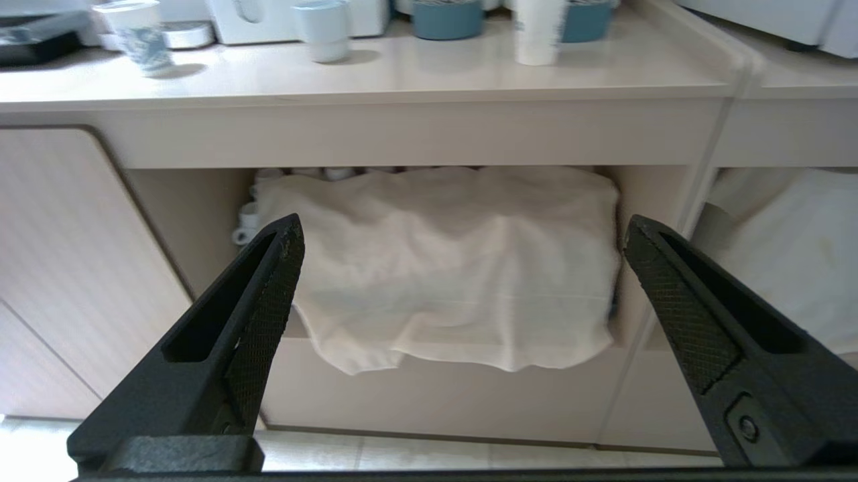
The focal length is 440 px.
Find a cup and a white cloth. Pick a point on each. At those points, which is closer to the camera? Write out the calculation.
Cup: at (323, 22), depth ≈ 59.7 cm
White cloth: at (463, 260), depth ≈ 80.3 cm
Comparison: 59.7 < 80.3
Answer: cup
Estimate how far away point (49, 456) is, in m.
1.13
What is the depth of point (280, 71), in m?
0.61
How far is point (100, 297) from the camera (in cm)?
81.7
